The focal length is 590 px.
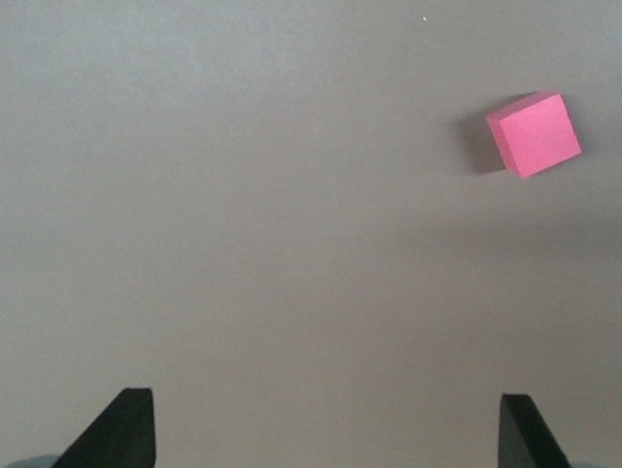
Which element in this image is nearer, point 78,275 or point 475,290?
point 475,290

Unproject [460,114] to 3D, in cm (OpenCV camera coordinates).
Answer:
(14.9, -11.9, 57.2)

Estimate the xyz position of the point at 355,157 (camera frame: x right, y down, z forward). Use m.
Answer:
(0.046, -0.078, 0.594)

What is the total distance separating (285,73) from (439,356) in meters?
0.34

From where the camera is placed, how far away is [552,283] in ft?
1.99

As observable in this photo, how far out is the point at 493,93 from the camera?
22.17 inches

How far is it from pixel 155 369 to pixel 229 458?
13.5cm

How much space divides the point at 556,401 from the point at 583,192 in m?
0.24

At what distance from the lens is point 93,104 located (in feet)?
1.99

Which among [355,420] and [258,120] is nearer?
[258,120]

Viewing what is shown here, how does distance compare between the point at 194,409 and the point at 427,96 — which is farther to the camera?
the point at 194,409

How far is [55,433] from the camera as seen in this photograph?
28.11 inches

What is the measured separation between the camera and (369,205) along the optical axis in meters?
0.60

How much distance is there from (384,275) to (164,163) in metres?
0.26

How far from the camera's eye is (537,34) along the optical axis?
0.54 meters

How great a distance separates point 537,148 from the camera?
515 millimetres

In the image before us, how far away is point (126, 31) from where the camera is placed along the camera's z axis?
583mm

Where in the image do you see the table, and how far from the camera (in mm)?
[326, 447], 685 mm
